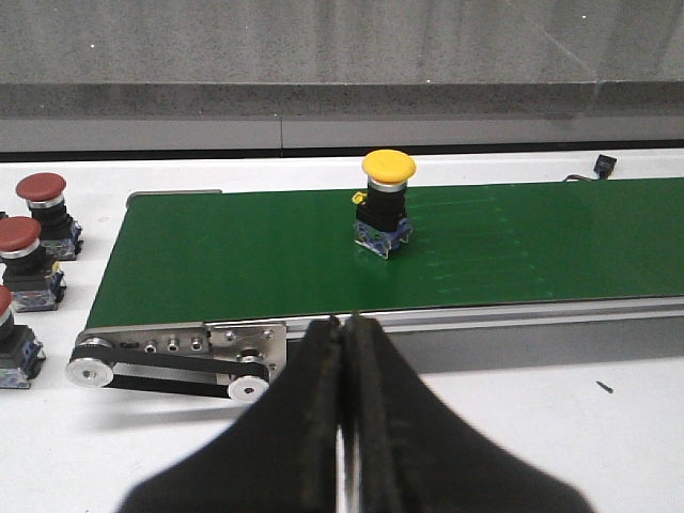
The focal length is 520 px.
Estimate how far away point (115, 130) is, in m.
0.606
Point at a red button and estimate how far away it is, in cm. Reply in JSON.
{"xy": [41, 186], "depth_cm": 44.4}
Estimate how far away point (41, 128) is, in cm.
59.5
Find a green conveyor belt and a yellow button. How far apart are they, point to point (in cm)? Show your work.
Green conveyor belt: pixel (252, 255), depth ≈ 39.4 cm
Yellow button: pixel (388, 166), depth ≈ 36.2 cm
Gap in the image plane ≈ 11.8 cm
Depth gap = 39.4 − 36.2 = 3.2 cm
Straight-line distance = √(gap in the image plane² + depth gap²) = √(11.8² + 3.2²) = 12.2 cm
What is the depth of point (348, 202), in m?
0.453
